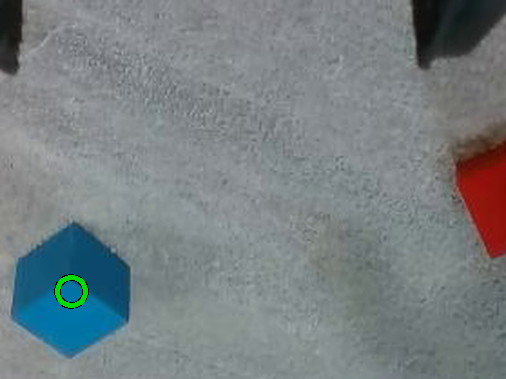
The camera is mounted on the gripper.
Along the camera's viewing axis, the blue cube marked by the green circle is 20.2 in out.
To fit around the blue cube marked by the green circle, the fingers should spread 2.2 in.
